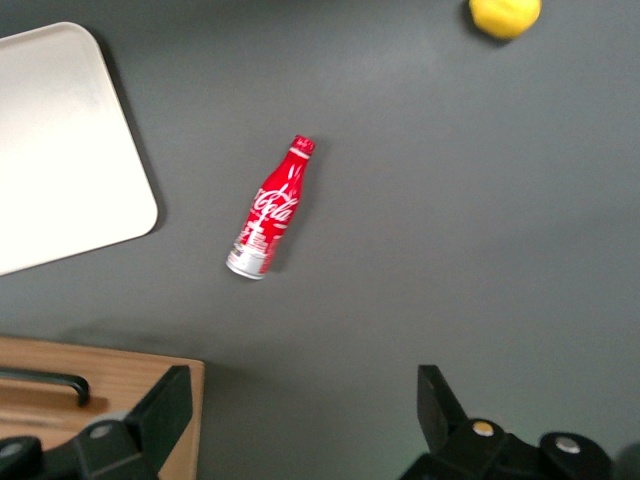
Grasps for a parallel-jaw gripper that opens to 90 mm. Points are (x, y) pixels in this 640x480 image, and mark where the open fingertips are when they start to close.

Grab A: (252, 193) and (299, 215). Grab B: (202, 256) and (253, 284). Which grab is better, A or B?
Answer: A

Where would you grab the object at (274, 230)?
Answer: [[249, 194], [300, 219]]

